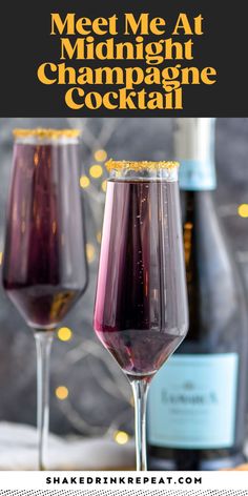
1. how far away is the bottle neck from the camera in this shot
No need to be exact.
about 119 centimetres
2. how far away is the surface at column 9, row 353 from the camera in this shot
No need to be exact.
about 137 centimetres
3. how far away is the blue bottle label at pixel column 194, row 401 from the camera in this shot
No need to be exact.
about 118 centimetres
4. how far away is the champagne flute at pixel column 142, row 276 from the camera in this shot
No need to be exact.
about 93 centimetres
